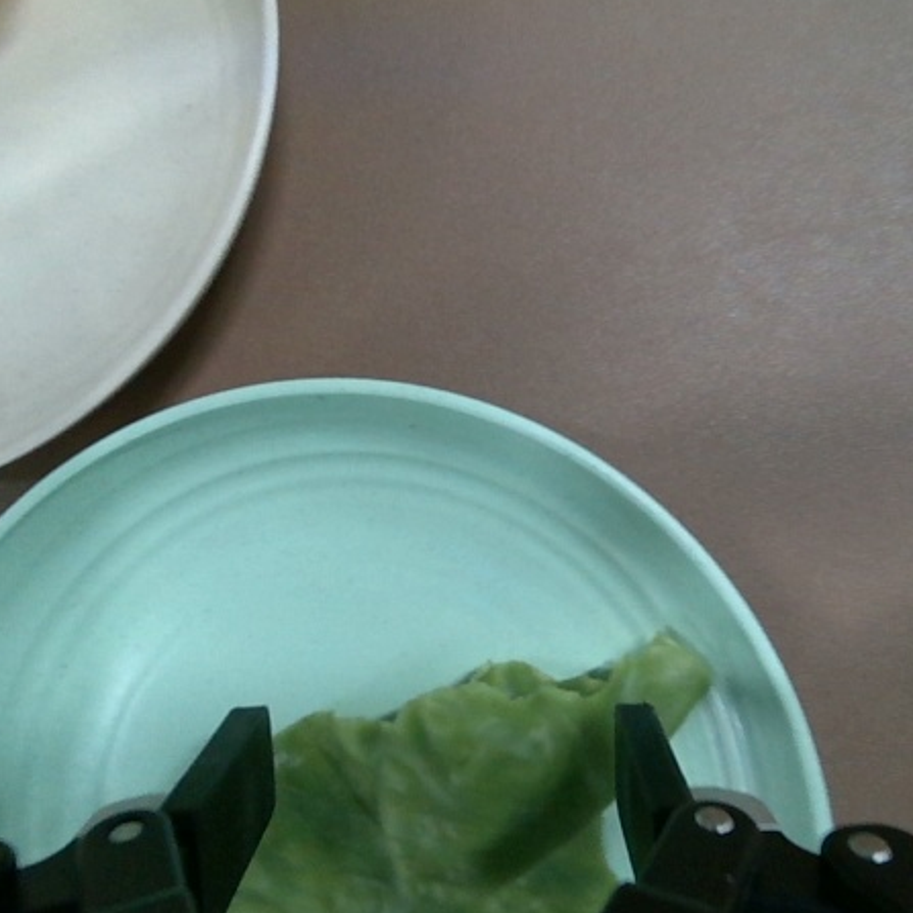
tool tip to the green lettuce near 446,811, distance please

Approx. 1.7 cm

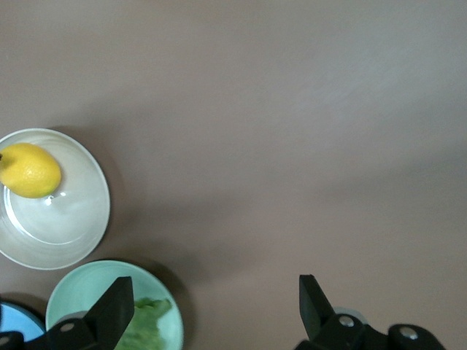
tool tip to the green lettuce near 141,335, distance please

Approx. 30.4 cm

